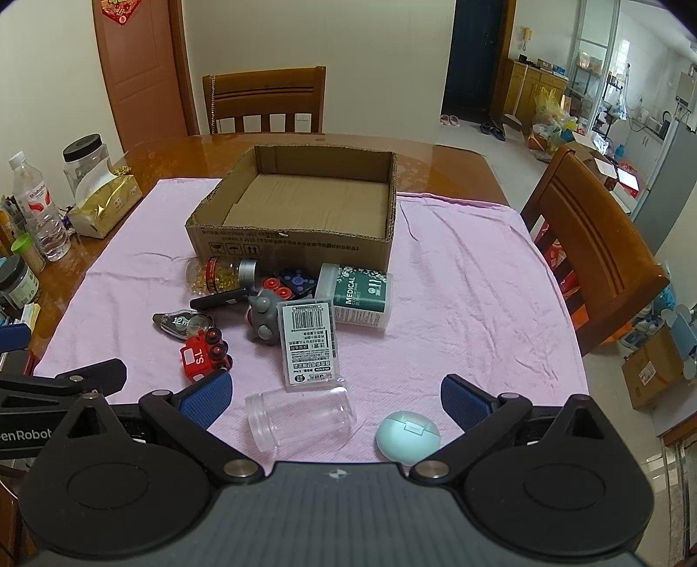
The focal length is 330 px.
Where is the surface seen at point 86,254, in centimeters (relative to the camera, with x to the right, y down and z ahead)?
(-44.6, -7.8, 43.9)

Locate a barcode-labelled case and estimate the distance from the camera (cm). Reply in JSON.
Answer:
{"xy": [310, 343], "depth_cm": 31.0}

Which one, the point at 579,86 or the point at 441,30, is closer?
the point at 441,30

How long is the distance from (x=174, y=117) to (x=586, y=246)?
7.818 ft

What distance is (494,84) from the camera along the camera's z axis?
9.554 feet

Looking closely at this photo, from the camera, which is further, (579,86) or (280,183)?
(579,86)

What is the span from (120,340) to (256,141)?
1.819ft

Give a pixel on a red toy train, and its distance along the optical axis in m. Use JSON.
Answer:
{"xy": [202, 353], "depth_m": 0.305}

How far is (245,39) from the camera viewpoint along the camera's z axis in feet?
5.064

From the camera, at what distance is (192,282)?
1.304 feet

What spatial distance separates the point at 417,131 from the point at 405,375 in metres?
2.141

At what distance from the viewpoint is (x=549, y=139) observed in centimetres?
257.4

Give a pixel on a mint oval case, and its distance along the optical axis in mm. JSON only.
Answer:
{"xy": [407, 434], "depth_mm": 266}

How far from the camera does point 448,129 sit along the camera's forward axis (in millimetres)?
2770

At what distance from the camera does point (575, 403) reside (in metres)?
0.078

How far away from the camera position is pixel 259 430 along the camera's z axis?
276mm

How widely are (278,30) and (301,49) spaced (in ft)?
0.682

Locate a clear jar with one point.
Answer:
(301, 416)

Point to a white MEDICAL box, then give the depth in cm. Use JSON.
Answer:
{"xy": [359, 294], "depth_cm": 34.2}

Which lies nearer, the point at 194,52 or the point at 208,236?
the point at 208,236

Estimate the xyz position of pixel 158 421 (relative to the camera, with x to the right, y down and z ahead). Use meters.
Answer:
(-0.050, 0.034, 0.075)

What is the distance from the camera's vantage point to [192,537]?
0.039 m
